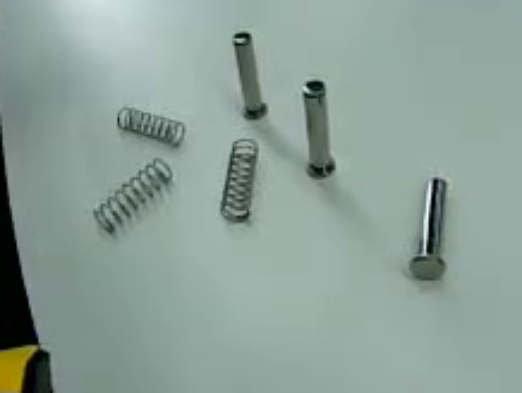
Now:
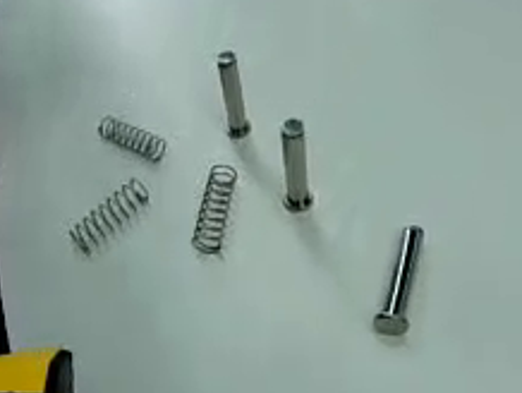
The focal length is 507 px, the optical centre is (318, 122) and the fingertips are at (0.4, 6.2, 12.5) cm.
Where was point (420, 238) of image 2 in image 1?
[444, 189]
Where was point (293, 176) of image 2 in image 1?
[315, 142]
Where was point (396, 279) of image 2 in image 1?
[425, 226]
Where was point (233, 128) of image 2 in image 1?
[249, 110]
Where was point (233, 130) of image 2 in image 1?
[249, 112]
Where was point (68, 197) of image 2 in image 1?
[90, 183]
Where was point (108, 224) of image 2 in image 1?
[133, 202]
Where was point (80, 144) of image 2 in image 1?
[98, 135]
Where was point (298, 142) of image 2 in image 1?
[319, 105]
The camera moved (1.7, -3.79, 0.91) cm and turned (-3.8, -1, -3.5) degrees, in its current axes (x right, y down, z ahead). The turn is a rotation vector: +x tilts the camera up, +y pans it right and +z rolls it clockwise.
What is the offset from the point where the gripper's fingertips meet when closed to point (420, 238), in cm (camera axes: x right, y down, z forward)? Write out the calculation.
Match in image 1: (444, 189)
Lens distortion: small
Without the rotation = (444, 189) rotated by (3.8, 1, 3.5) degrees = (449, 163)
Disparity in y = 163 - 238 = -75 px
Pixels from centre = 163 - 122 = 41 px
Depth = (focal length * move down - pixels from centre * move ahead) / disparity = (507 * (-3.79) - 41 * 0.91) / (-75) = (-1921.53 - 37.31) / (-75) = -1958.84 / (-75) = 26.1 cm
Right of the camera ~ 5.5 cm
Down from the camera ~ 6.1 cm
From the fingertips = (right, down, depth) - fingertips = (5.5, 6.1, 26.1) - (0.4, 6.2, 12.5) = (5.1, -0.1, 13.6) cm
Would the fingertips close on that exact spot? no
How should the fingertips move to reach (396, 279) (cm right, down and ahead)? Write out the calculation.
Match in image 1: (425, 226)
Lens distortion: small
Without the rotation = (425, 226) rotated by (3.8, 1, 3.5) degrees = (427, 198)
Disparity in y = 198 - 279 = -81 px
Pixels from centre = 198 - 122 = 76 px
Depth = (focal length * move down - pixels from centre * move ahead) / disparity = (507 * (-3.79) - 76 * 0.91) / (-81) = (-1921.53 - 69.16) / (-81) = -1990.69 / (-81) = 24.6 cm
Right of the camera ~ 4.0 cm
Down from the camera ~ 7.9 cm
From the fingertips = (right, down, depth) - fingertips = (4.0, 7.9, 24.6) - (0.4, 6.2, 12.5) = (3.6, 1.7, 12.1) cm
Would the fingertips close on that exact spot? no
